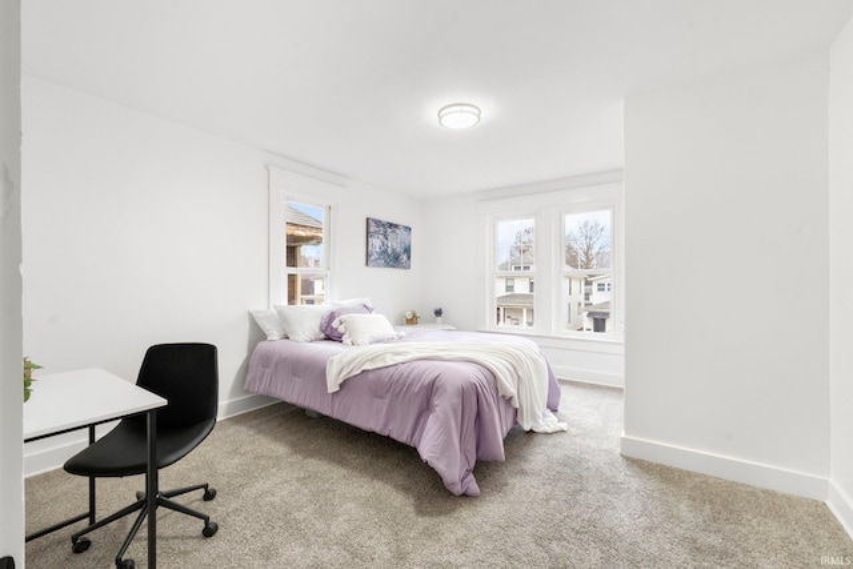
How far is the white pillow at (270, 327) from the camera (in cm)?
356.6
